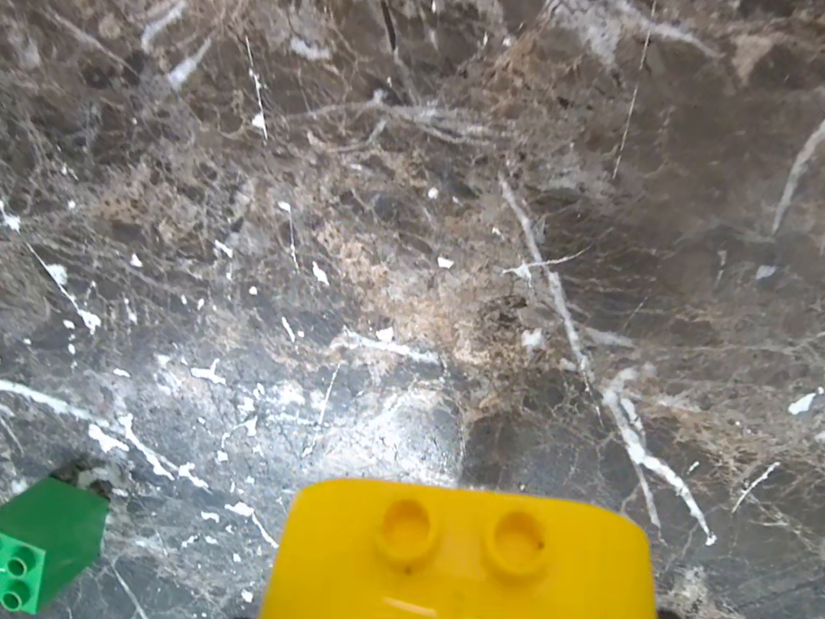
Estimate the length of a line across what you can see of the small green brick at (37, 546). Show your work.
Real span: about 4.2 cm
Edges: (1, 506), (69, 582)
Apparent span = sqrt((69 - 1)^2 + (582 - 506)^2) = 102 px
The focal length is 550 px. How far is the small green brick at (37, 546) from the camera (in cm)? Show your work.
Depth = focal length * real span / apparent span = 550 * 4.2 / 102 = 22.6 cm
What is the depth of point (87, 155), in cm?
22.5
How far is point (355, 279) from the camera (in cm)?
22.8
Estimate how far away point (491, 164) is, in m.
0.213
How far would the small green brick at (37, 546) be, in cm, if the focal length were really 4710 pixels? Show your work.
Depth = focal length * real span / apparent span = 4710 * 4.2 / 102 = 193.9 cm
